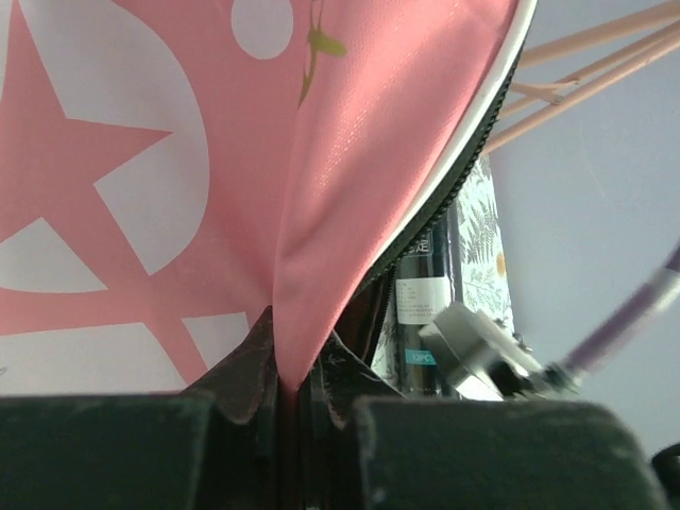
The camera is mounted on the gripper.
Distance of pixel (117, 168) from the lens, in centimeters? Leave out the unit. 20.4
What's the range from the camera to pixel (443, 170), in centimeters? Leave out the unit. 9.5
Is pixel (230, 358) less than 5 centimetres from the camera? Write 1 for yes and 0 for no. 0
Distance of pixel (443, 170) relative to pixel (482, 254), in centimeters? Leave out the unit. 63.0
